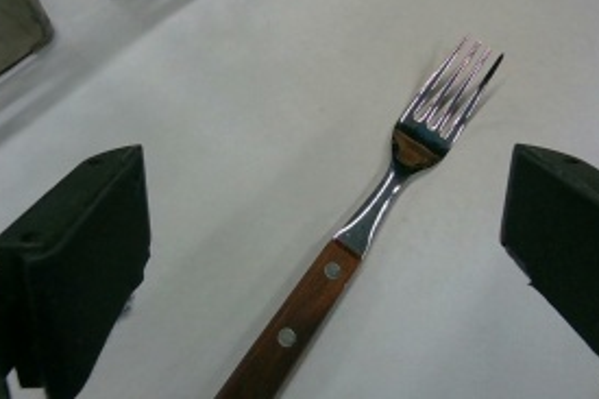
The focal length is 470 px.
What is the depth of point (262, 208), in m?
0.18
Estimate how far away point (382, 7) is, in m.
0.23
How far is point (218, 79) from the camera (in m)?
0.20
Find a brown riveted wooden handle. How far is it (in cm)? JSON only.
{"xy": [269, 363], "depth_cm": 15.1}
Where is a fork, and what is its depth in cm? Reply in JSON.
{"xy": [430, 127], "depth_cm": 20.1}
